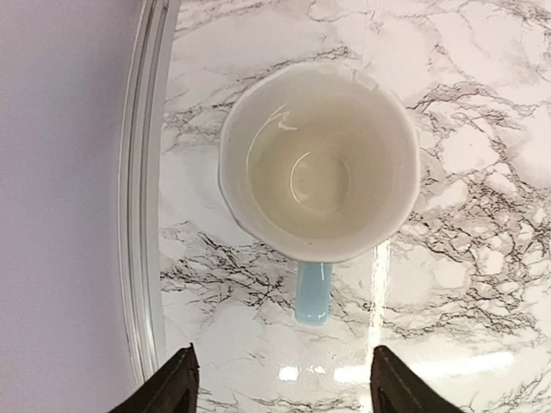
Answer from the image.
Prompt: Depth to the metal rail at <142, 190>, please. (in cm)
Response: 24.6 centimetres

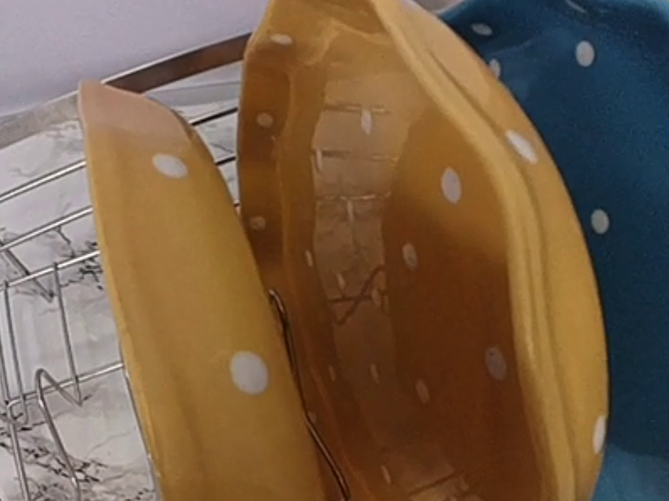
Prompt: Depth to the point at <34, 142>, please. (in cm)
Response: 34.0 centimetres

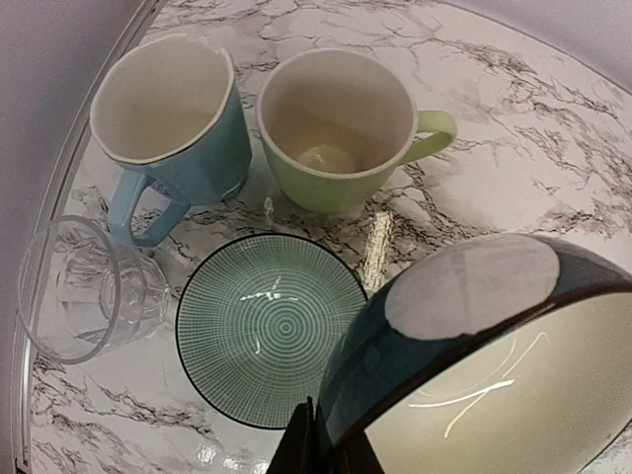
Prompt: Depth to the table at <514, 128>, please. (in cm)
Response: 27.5 centimetres

